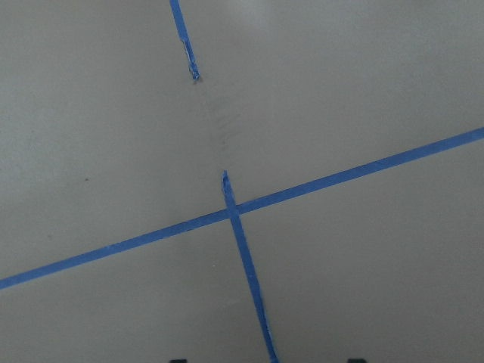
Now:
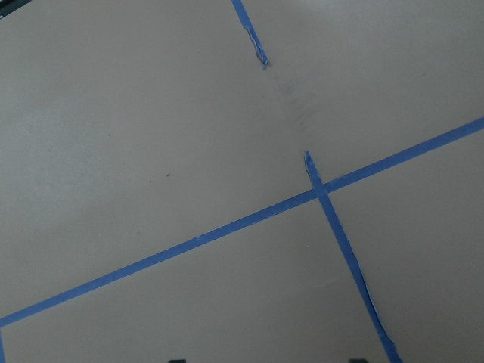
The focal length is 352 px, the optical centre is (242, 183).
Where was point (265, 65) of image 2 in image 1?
[196, 80]
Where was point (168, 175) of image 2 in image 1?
[86, 179]
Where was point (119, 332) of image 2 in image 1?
[17, 336]
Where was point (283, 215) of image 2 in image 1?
[194, 232]
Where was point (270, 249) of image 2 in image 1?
[177, 265]
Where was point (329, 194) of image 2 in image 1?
[240, 216]
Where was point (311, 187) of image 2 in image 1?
[225, 207]
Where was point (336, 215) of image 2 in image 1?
[245, 238]
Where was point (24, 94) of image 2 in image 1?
out of view
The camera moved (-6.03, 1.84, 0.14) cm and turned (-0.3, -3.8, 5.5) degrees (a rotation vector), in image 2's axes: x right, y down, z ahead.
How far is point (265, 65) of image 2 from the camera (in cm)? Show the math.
Match in image 1: (196, 80)
Lens distortion: small
Without the rotation = (196, 80) rotated by (0.3, 3.8, -5.5) degrees = (210, 83)
Shift in x = 210 - 265 = -55 px
Pixels from centre = 210 - 242 = -32 px
Depth = (focal length * move right - pixels from centre * move ahead) / shift = (352 * (-6.03) - (-32) * 0.14) / (-55) = (-2122.56 - (-4.48)) / (-55) = -2118.08 / (-55) = 38.5 cm
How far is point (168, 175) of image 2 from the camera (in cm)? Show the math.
Match in image 1: (86, 179)
Lens distortion: small
Without the rotation = (86, 179) rotated by (0.3, 3.8, -5.5) degrees = (113, 191)
Shift in x = 113 - 168 = -55 px
Pixels from centre = 113 - 242 = -129 px
Depth = (focal length * move right - pixels from centre * move ahead) / shift = (352 * (-6.03) - (-129) * 0.14) / (-55) = (-2122.56 - (-18.06)) / (-55) = -2104.5 / (-55) = 38.3 cm
